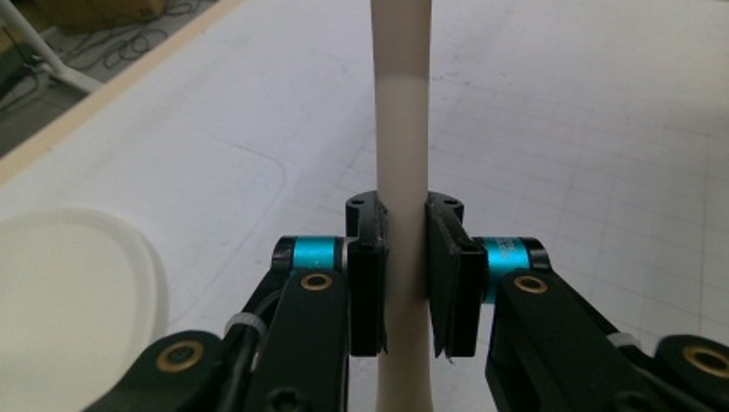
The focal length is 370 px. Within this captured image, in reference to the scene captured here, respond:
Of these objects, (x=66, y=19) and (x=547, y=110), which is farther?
(x=66, y=19)

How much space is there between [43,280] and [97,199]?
7.4cm

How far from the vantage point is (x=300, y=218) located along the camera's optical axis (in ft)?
0.824

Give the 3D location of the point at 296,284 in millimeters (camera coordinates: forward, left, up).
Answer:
(71, 13, -15)

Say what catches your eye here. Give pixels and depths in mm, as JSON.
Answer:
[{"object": "handle", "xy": [401, 129], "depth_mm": 89}]

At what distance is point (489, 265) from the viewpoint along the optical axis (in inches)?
3.03

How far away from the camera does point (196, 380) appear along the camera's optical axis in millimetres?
51

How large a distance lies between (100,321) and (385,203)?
0.680 feet

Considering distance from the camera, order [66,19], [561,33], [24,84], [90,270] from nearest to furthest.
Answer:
[90,270] < [561,33] < [24,84] < [66,19]

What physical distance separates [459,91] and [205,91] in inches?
9.24

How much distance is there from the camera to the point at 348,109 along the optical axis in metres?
0.312

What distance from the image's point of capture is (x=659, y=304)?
7.52 inches

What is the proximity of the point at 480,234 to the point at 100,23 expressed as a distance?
7.934ft

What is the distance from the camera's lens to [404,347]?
104 millimetres

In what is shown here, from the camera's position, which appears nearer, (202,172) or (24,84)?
(202,172)

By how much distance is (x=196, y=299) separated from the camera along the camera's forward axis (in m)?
0.225

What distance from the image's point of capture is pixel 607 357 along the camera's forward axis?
0.052 metres

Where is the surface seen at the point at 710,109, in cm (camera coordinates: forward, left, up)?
(26.4, -24.6, 6.9)
